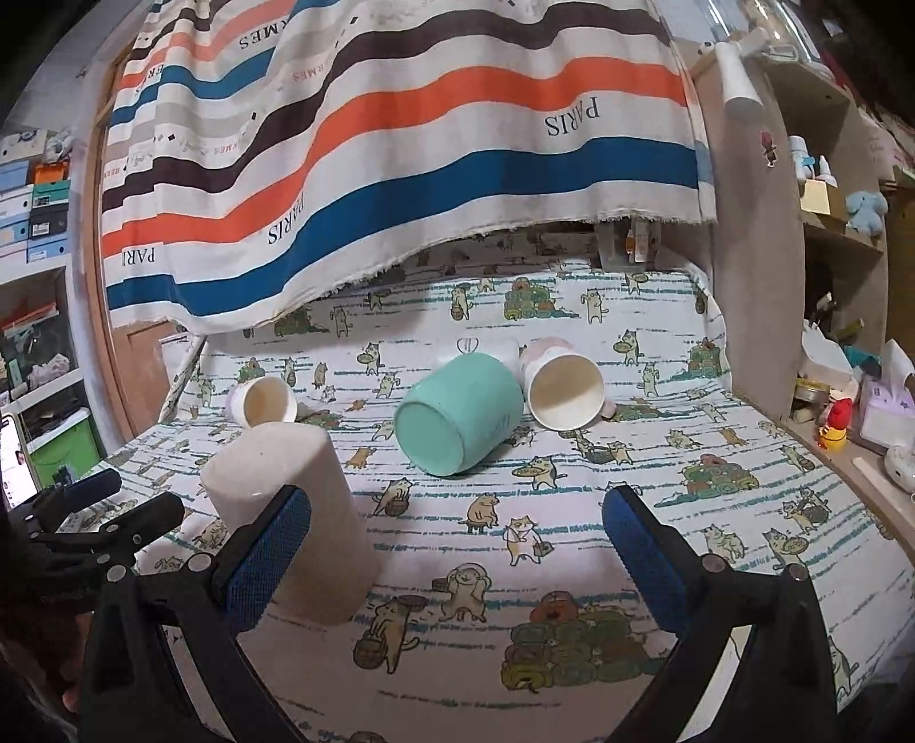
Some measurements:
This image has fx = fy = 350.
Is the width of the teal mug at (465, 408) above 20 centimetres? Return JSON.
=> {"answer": false}
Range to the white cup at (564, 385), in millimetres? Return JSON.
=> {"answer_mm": 367}
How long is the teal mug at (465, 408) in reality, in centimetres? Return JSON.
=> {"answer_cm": 11.7}
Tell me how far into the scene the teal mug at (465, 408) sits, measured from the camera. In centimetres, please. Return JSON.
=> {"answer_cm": 26.4}
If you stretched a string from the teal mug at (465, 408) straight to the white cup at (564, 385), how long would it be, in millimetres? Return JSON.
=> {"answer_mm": 150}
